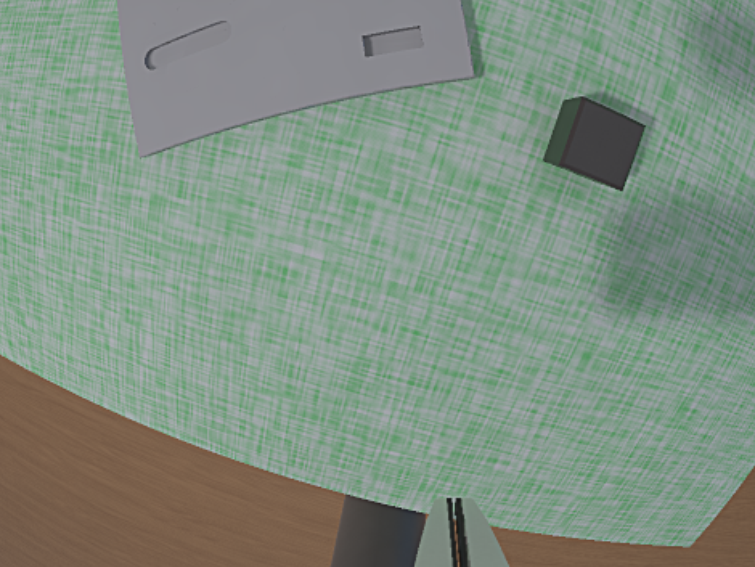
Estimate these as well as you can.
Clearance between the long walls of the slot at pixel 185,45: 1 cm
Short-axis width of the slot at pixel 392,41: 1 cm
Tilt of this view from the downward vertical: 20 degrees
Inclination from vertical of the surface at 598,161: 90 degrees
